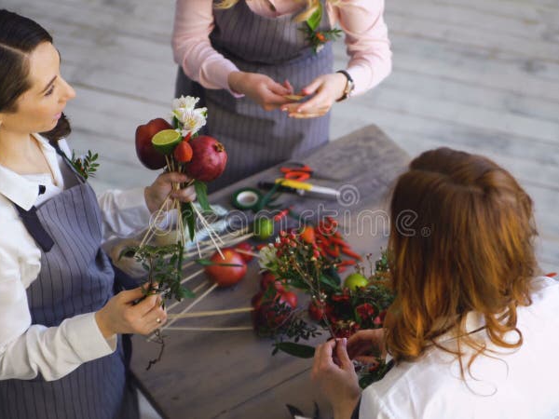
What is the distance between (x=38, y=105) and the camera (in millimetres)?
1394

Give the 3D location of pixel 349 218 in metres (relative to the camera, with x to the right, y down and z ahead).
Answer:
(0.19, 0.02, 1.93)

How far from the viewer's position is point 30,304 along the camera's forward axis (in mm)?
1486

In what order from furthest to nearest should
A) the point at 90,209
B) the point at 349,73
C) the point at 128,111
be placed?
1. the point at 128,111
2. the point at 349,73
3. the point at 90,209

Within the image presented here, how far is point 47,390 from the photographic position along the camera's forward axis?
1.57m

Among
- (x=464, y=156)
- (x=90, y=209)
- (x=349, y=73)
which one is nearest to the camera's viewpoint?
(x=464, y=156)

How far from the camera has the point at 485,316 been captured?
1163mm

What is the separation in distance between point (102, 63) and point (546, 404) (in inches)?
126

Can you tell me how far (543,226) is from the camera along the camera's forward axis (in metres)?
3.14

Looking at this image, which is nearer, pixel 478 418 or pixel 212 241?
pixel 478 418

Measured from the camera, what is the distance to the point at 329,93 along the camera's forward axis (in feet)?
6.57

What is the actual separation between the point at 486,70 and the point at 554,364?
284 cm

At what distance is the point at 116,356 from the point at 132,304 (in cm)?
35

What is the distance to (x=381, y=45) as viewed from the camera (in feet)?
7.06

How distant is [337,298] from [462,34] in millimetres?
2813

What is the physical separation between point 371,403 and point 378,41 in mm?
1293

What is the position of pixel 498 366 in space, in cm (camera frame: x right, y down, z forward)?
(36, 26, 116)

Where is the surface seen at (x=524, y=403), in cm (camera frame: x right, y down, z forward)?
(41, 33, 118)

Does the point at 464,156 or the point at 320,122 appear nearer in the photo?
the point at 464,156

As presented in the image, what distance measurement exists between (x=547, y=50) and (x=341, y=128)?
4.27 feet

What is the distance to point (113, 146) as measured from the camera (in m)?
3.48

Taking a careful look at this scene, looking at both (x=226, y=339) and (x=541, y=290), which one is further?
(x=226, y=339)

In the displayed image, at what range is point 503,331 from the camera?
45.9 inches
